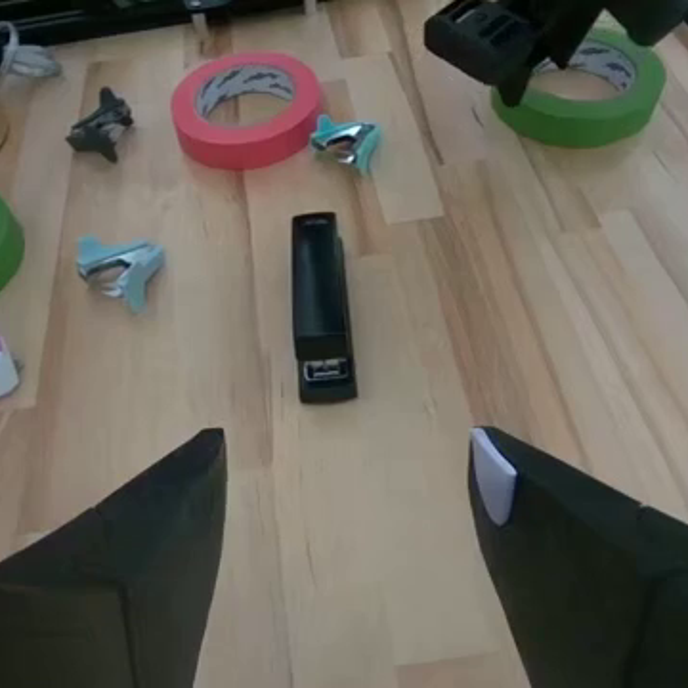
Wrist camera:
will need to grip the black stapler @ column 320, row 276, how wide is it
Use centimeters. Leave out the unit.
2.9
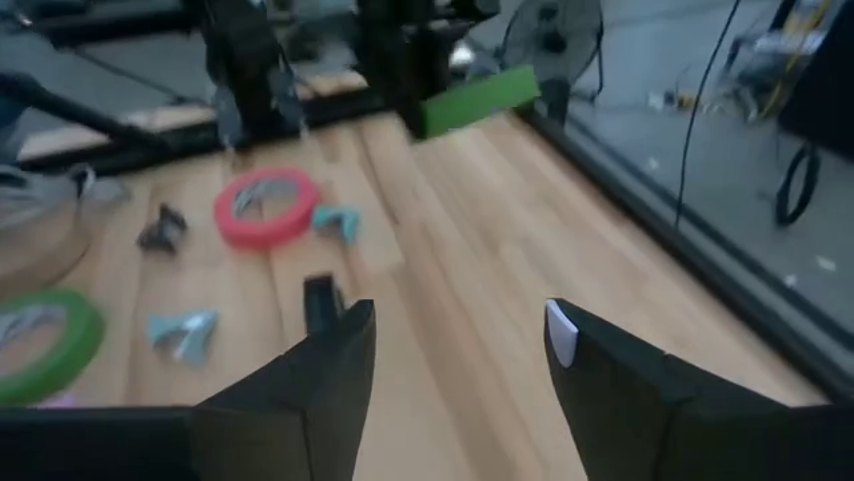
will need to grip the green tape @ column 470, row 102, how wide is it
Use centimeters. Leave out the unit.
2.5
